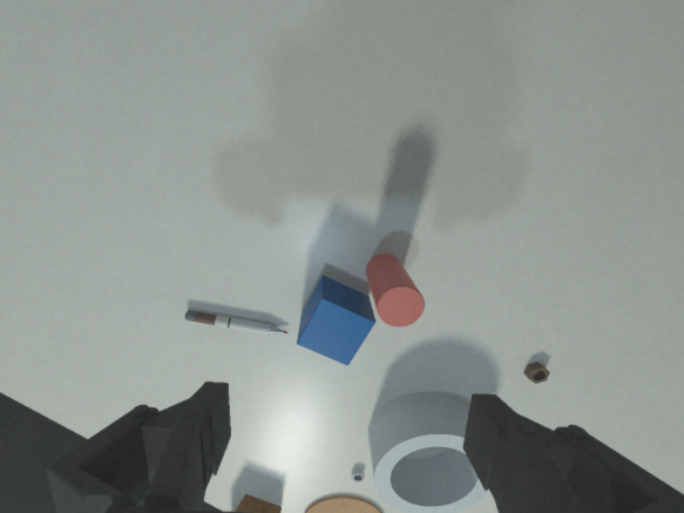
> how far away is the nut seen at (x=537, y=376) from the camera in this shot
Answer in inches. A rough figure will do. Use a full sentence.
The range from the camera to the nut seen at (x=537, y=376) is 12 inches.
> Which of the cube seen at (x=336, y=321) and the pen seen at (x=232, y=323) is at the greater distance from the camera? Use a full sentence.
As for the cube seen at (x=336, y=321) and the pen seen at (x=232, y=323), the farther away is the pen.
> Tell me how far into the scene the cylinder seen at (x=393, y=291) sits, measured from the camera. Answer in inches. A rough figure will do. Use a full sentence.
In camera coordinates, the cylinder seen at (x=393, y=291) has a depth of 8 inches.
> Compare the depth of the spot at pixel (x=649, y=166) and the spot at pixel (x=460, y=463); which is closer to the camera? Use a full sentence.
Of the spot at pixel (x=649, y=166) and the spot at pixel (x=460, y=463), nearest the camera position is the spot at pixel (x=649, y=166).
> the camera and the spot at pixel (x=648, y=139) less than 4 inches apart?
no
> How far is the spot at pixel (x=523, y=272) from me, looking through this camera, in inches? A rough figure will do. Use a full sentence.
Measured from the camera, the spot at pixel (x=523, y=272) is 11 inches away.
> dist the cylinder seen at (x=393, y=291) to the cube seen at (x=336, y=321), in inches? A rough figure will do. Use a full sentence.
The 3D distance between the cylinder seen at (x=393, y=291) and the cube seen at (x=336, y=321) comes to 2 inches.
